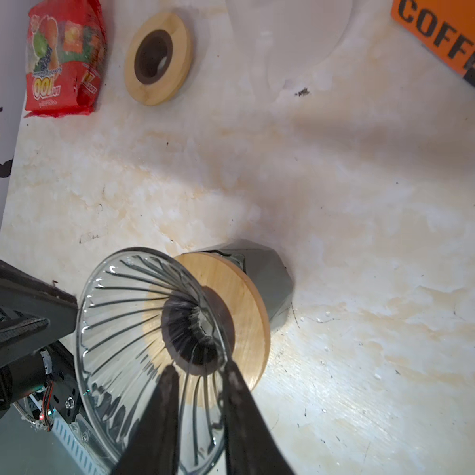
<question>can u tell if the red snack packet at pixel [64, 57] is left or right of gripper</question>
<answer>left</answer>
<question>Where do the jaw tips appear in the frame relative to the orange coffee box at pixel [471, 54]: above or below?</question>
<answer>below</answer>
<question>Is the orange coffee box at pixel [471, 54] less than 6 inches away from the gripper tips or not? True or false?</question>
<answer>false</answer>
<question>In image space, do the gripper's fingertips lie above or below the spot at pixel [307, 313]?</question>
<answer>below</answer>
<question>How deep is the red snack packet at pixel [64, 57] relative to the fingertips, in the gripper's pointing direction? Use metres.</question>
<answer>about 0.384 metres</answer>
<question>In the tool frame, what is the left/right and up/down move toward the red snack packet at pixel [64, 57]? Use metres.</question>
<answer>left: 0.188 metres / up: 0.117 metres</answer>
